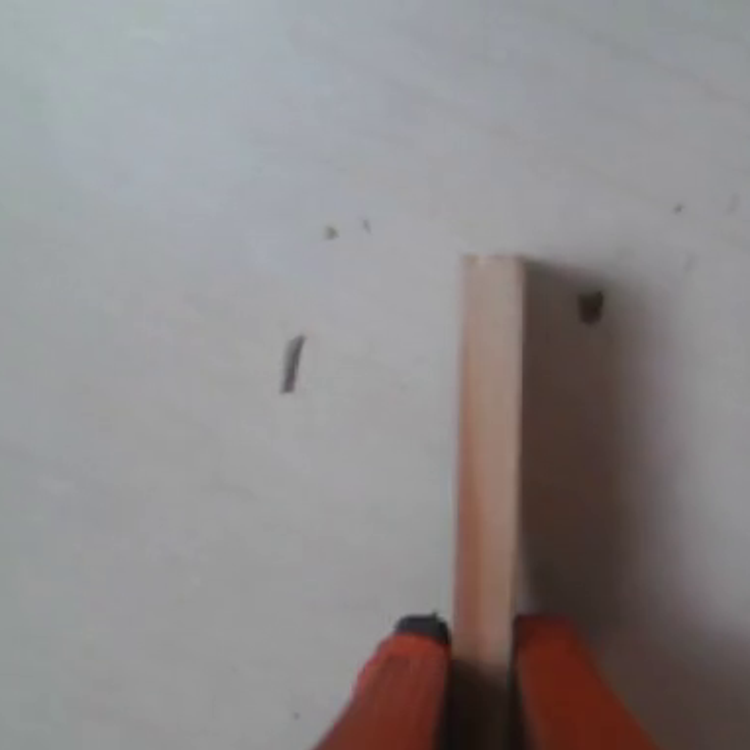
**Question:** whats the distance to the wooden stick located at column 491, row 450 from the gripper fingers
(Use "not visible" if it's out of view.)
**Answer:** Approx. 35 millimetres

